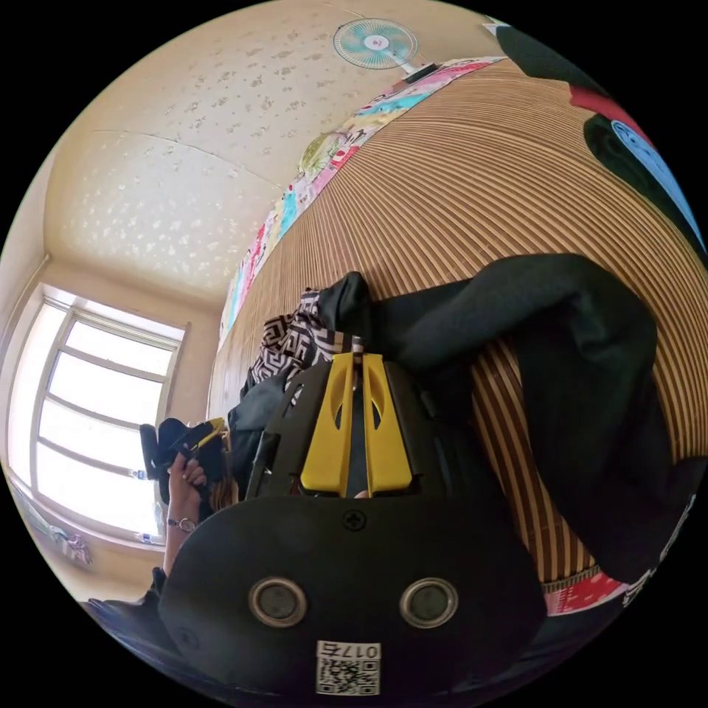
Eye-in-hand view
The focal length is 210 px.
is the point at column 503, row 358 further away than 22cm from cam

No.

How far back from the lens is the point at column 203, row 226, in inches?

44.0in.

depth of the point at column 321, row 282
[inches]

13.3in.

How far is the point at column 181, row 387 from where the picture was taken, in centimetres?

143.7cm.

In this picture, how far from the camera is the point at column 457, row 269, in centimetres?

15.7cm.

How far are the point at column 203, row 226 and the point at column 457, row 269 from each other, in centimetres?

182.9cm.

